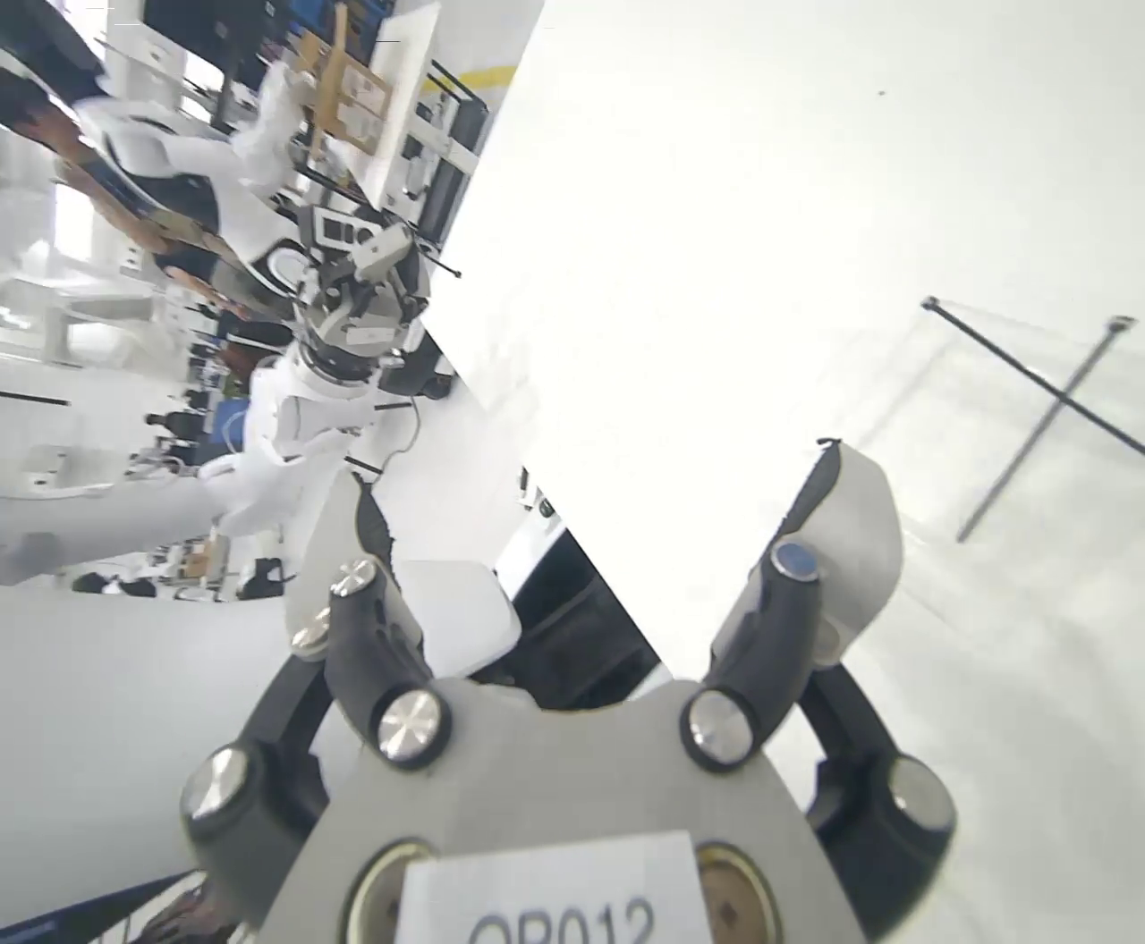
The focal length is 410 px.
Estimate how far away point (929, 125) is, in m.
0.217
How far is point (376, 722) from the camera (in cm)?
6.1
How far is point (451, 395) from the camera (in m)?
2.061
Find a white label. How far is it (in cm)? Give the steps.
Location: (633, 889)
Edge pixels: (403, 888), (699, 888)
Apparent size = 699 − 403 = 296 px
True size ≈ 3.3 cm
Depth = focal length × true size ÷ apparent size = 410 × 3.3 ÷ 296 = 4.6 cm
